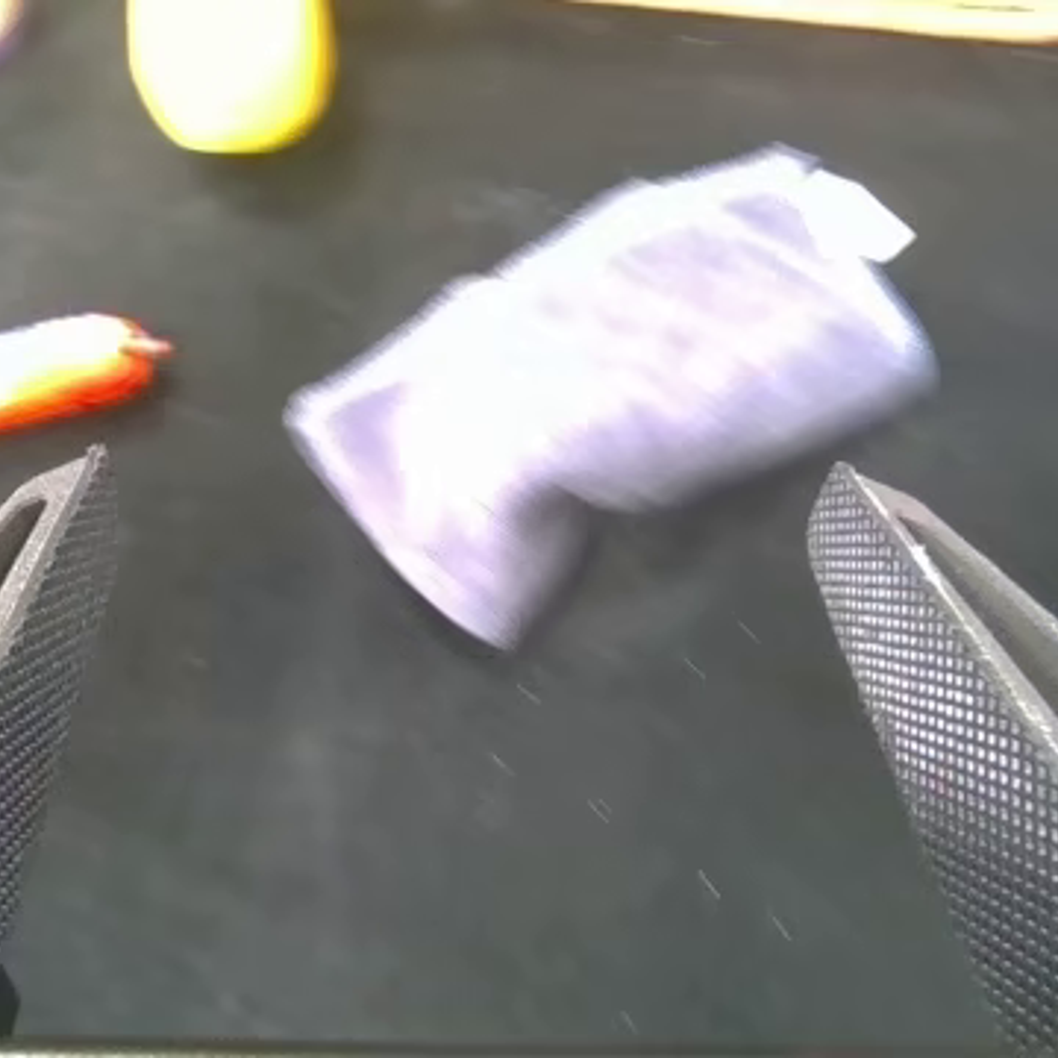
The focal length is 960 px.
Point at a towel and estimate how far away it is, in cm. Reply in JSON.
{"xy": [639, 371], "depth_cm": 25.6}
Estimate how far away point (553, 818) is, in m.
0.260
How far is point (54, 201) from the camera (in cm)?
35.0
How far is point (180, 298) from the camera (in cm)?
32.9
